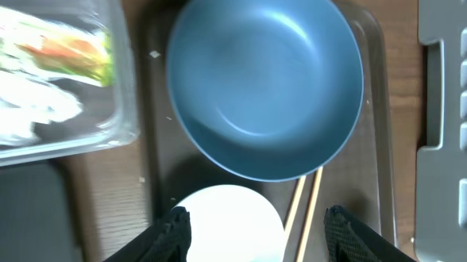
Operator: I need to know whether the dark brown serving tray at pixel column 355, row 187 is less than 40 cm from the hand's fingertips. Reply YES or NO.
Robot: YES
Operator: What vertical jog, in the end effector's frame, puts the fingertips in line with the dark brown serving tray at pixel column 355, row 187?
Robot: down: 14.5 cm
